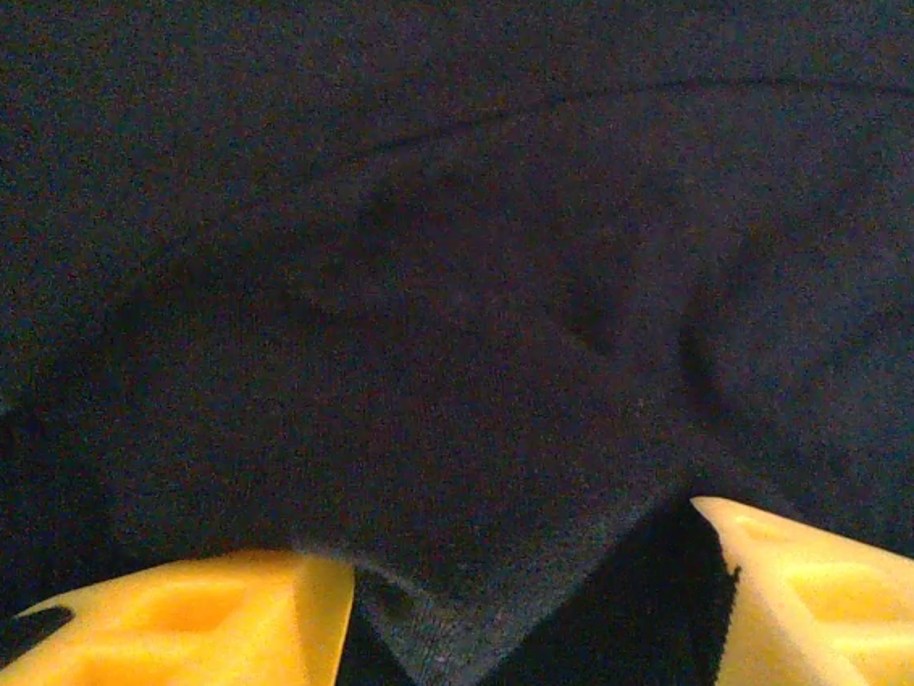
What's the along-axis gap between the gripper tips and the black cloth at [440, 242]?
about 30 millimeters

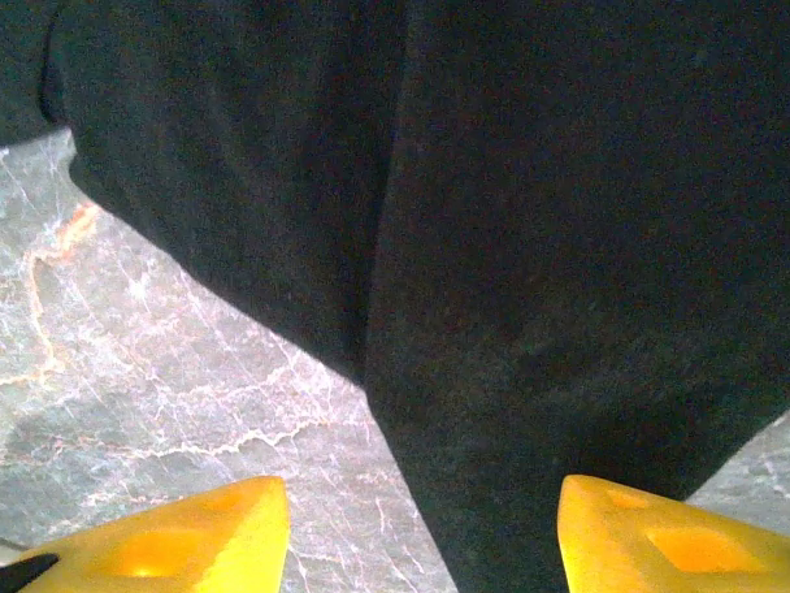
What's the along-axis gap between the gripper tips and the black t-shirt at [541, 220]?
about 29 millimeters

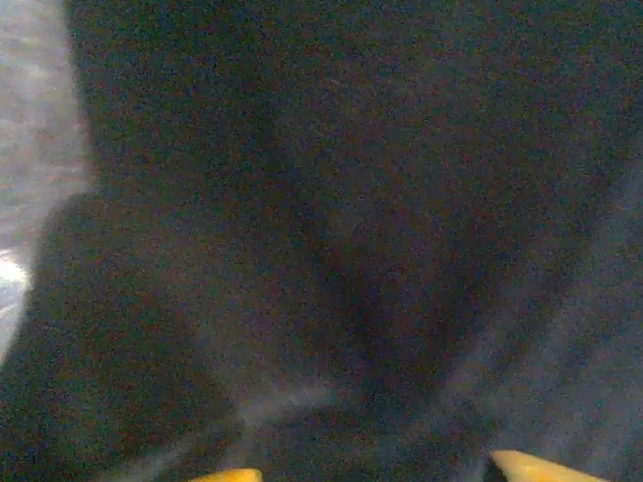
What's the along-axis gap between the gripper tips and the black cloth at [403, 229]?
about 31 millimeters

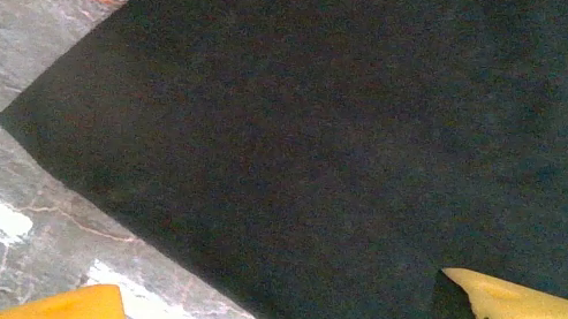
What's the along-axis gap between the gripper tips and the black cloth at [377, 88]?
about 46 millimeters

